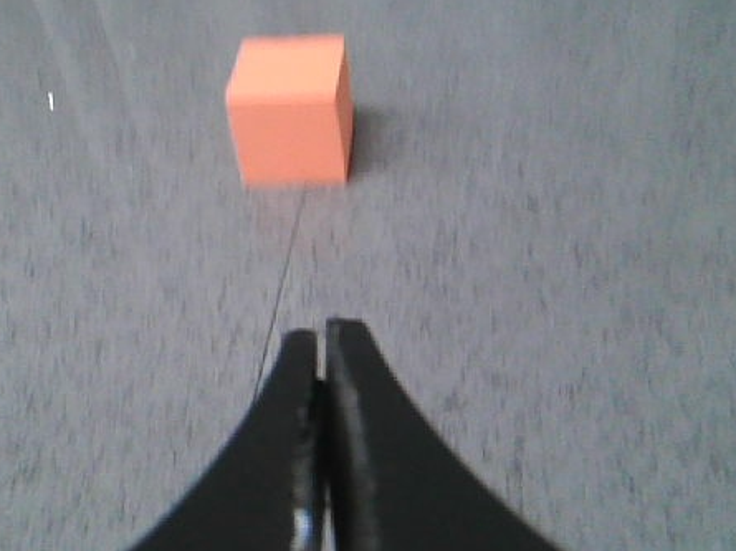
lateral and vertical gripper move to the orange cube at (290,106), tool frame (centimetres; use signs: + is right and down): (-1.7, 5.1)
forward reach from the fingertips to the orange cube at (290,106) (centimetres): 31.2
